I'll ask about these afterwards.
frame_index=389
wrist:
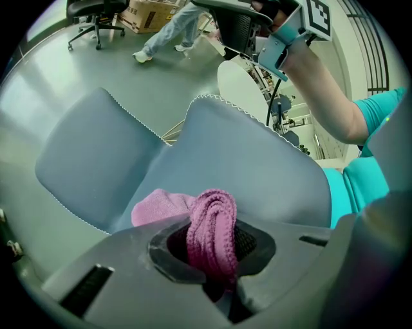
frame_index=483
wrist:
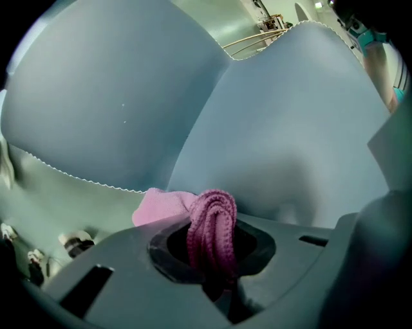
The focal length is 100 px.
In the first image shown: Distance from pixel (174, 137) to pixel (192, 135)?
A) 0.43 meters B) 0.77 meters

B) 0.77 meters

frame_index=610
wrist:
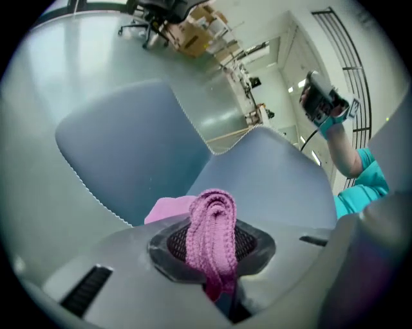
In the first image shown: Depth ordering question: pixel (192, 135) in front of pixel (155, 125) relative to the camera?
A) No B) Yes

B) Yes

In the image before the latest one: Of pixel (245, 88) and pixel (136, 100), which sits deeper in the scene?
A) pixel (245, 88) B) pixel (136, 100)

A) pixel (245, 88)

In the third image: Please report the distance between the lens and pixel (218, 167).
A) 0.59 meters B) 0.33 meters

B) 0.33 meters

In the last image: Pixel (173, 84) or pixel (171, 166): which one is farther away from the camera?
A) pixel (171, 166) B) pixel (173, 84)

B) pixel (173, 84)

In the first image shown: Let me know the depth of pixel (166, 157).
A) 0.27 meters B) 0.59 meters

A) 0.27 meters

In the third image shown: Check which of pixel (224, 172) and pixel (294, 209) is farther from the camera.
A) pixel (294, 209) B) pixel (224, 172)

B) pixel (224, 172)

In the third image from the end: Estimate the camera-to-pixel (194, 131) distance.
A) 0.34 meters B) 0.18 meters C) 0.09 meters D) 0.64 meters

B) 0.18 meters

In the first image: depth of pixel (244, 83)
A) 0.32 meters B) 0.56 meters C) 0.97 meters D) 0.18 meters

A) 0.32 meters

